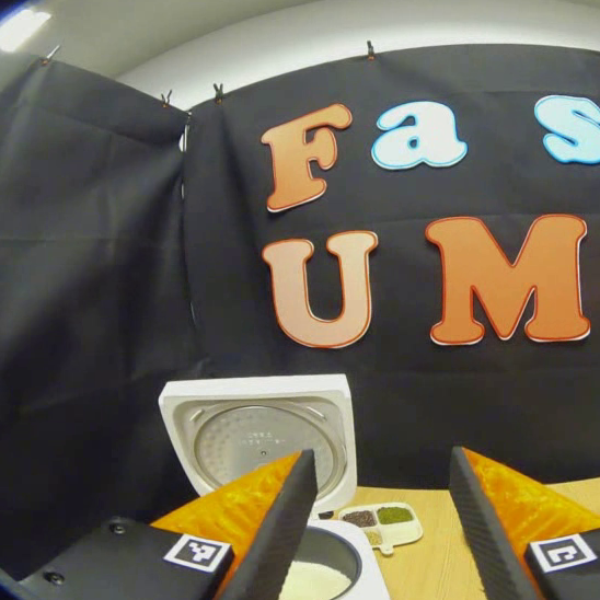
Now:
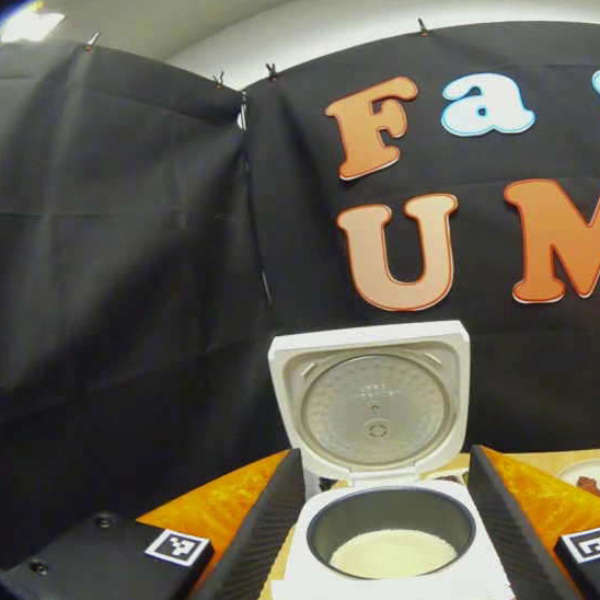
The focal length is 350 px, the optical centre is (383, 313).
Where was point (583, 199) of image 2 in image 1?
[508, 238]
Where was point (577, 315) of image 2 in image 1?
[496, 357]
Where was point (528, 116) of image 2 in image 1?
[460, 148]
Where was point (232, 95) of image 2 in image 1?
[177, 116]
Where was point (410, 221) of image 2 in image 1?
[331, 258]
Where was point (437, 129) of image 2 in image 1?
[366, 161]
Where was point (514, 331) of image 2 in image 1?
[430, 372]
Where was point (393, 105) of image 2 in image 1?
[326, 134]
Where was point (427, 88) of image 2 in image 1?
[362, 116]
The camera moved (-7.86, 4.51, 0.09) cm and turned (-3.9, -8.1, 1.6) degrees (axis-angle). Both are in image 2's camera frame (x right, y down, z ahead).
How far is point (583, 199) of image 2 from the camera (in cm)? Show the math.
In image 1: (508, 238)
Lens distortion: too large to triangulate
Depth by eye ≈ 63.4 cm
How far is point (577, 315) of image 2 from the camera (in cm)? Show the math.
In image 1: (496, 357)
Lens distortion: too large to triangulate
Depth by eye ≈ 68.1 cm
